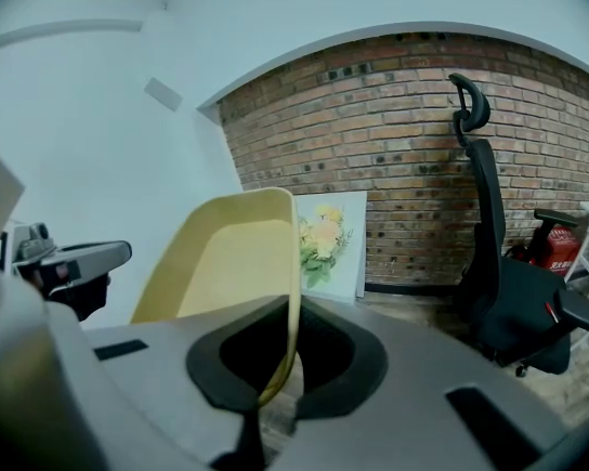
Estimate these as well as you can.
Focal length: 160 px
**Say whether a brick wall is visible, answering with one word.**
Yes

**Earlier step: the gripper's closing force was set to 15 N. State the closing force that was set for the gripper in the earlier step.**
15 N

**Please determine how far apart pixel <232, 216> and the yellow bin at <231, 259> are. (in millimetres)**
51 millimetres

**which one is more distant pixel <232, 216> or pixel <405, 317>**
Pixel <405, 317>

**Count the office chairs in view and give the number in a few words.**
One office chair.

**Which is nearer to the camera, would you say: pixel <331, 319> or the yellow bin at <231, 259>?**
Pixel <331, 319>

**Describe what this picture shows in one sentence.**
A gripper holds a pale yellow container in a room with a brick wall, a picture of flowers and a black office chair.

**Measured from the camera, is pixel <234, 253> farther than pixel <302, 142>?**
No

